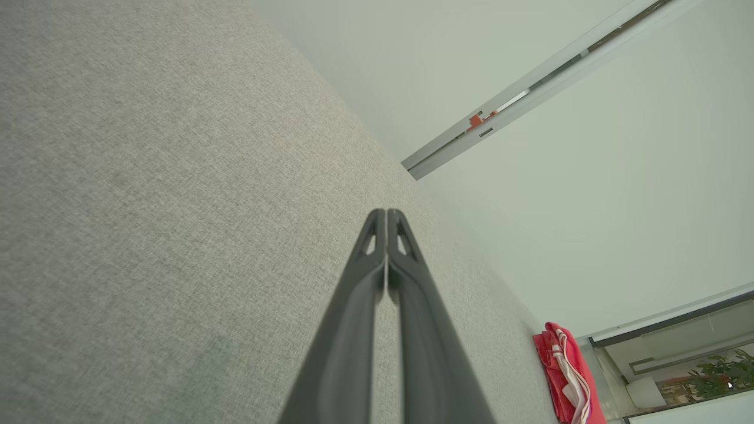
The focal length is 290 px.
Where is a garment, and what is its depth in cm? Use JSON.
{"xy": [566, 370], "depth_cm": 46.4}
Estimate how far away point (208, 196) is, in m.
0.180
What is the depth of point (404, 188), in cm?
41.6
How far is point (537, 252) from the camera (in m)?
0.925
